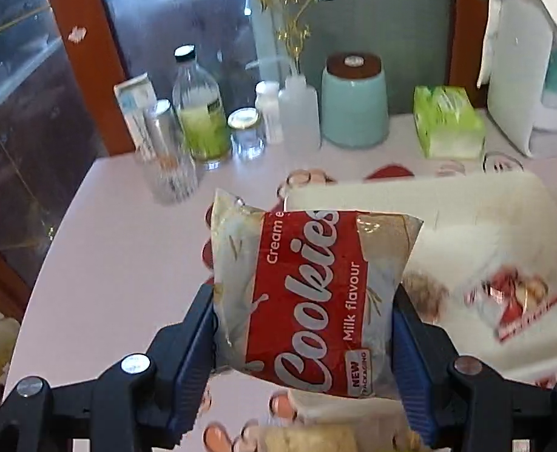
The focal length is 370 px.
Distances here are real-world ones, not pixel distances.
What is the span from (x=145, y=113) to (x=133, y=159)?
0.441 ft

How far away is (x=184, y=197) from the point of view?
56.7cm

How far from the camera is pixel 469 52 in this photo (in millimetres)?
569

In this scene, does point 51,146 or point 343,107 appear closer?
point 343,107

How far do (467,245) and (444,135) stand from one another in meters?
0.189

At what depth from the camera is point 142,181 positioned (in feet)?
2.010

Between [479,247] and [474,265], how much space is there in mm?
32

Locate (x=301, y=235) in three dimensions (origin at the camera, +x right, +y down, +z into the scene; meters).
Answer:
(0.007, 0.003, 0.110)

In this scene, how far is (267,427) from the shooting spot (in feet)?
1.001

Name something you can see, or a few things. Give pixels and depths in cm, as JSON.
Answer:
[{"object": "red-and-white snack packet", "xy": [511, 299], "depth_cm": 32.9}, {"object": "green tissue pack", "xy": [448, 122], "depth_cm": 50.9}, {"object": "teal canister", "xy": [355, 104], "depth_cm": 53.4}]

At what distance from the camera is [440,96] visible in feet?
1.801

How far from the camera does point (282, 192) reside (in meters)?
0.547

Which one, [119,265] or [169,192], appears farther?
[169,192]

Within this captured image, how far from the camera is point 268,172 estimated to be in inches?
22.95

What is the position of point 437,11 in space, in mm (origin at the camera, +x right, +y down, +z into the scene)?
(281, -378, 540)

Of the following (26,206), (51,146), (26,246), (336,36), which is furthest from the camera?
(26,246)

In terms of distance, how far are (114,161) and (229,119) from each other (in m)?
0.258

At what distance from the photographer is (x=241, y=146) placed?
0.608m
